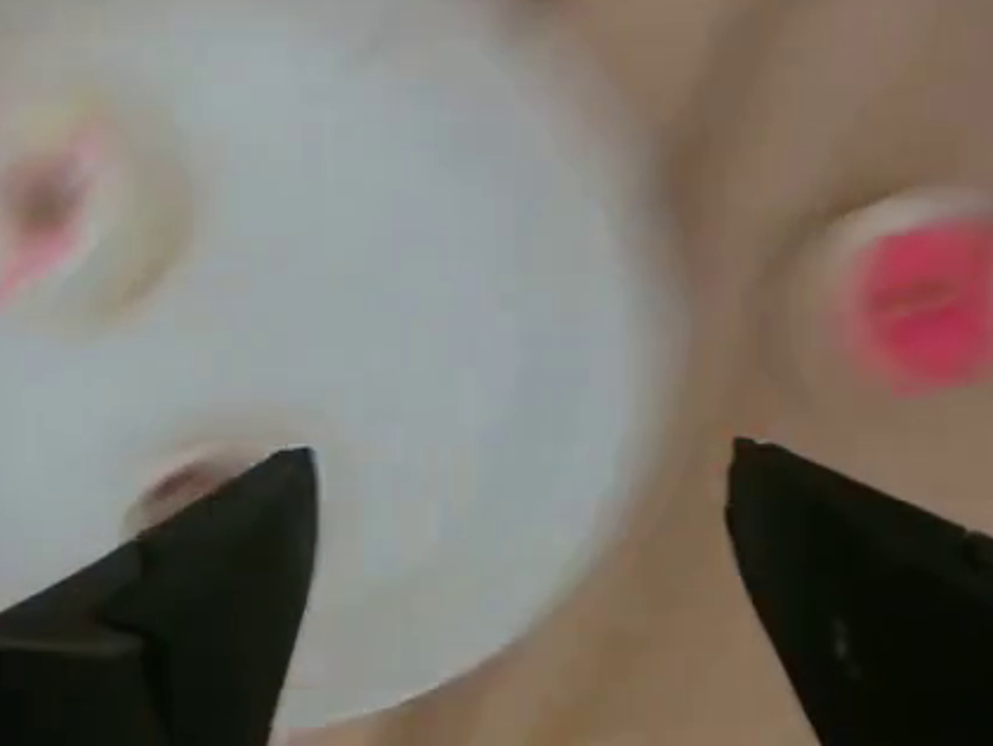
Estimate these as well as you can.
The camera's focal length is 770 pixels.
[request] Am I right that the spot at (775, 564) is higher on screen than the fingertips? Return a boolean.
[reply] False.
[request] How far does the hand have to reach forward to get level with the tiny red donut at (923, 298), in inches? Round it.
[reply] 4 in.
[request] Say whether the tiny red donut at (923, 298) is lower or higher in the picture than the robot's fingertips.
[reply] Higher.
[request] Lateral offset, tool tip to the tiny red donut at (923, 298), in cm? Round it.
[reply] Right by 11 cm.
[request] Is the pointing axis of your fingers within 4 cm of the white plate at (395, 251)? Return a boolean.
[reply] True
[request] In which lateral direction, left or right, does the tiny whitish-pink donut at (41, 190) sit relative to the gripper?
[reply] Left.
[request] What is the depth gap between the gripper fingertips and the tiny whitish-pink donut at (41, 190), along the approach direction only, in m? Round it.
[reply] 0.07 m.
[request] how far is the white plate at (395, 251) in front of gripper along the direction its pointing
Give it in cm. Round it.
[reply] 9 cm.
